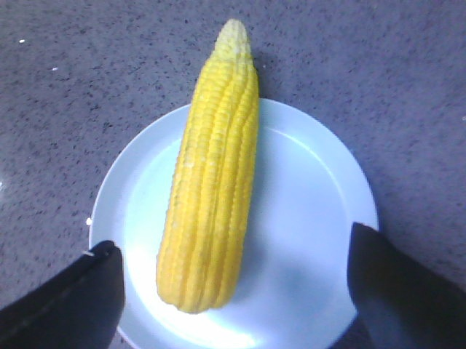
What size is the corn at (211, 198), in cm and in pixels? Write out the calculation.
Actual span ≈ 17.4 cm
Opposite edges: (189, 312), (244, 28)
Apparent span = sqrt((244 - 189)^2 + (312 - 28)^2) = 289 px
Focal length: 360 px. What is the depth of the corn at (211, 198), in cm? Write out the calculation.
Distance = focal length * actual span / apparent span = 360 * 17.4 / 289 = 21.7 cm
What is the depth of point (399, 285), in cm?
8.6
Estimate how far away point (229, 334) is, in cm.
22.5
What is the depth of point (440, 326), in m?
0.070
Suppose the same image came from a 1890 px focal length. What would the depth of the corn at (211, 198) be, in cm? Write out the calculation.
Distance = focal length * actual span / apparent span = 1890 * 17.4 / 289 = 113.8 cm
